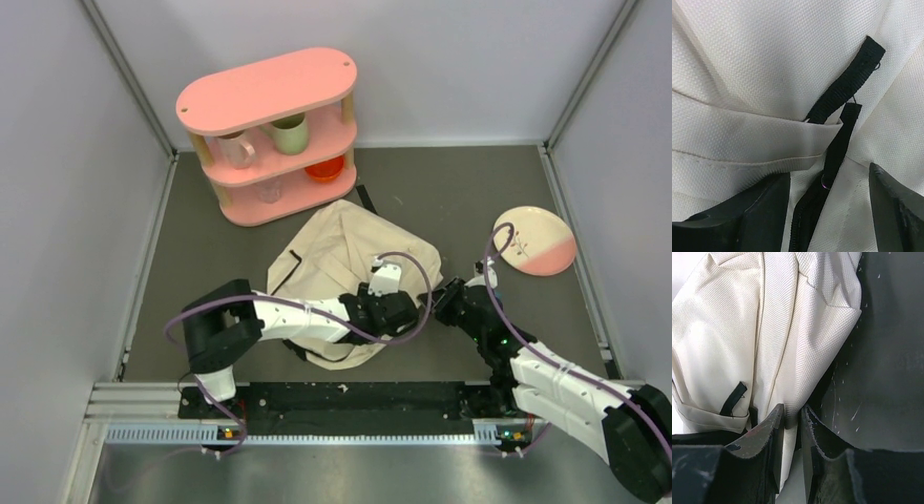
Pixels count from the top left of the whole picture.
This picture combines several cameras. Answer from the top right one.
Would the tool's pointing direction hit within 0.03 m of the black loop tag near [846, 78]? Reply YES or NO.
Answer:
NO
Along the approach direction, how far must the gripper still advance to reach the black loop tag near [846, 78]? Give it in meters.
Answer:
0.022 m
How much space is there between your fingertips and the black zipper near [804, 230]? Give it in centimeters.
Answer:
4.0 cm
